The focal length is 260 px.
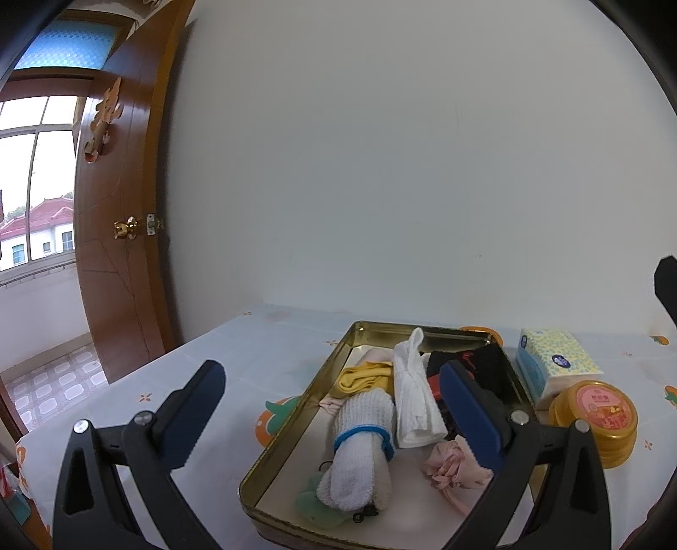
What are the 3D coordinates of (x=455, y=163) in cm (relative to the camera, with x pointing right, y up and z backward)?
(21.7, 22.2, -37.6)

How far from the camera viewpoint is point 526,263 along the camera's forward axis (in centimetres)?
37.0

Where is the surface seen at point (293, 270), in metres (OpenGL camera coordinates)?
(-0.079, 0.042, -0.551)

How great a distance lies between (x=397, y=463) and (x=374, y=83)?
581mm

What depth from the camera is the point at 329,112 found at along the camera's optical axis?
1.408ft

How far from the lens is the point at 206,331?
72.0cm

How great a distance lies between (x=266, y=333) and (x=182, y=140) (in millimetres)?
629

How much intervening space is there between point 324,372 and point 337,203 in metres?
0.342

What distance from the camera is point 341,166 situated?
1.491ft

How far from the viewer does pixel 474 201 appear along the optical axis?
1.252 ft

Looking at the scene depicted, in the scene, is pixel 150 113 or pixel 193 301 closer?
pixel 150 113

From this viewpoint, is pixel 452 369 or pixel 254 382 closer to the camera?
pixel 452 369

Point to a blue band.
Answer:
[368,429]

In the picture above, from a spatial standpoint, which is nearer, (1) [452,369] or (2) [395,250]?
(1) [452,369]

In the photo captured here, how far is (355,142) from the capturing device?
1.413 ft

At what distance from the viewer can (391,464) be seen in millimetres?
169

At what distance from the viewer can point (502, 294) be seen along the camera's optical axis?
1.322 ft

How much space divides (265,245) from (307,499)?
0.512 meters
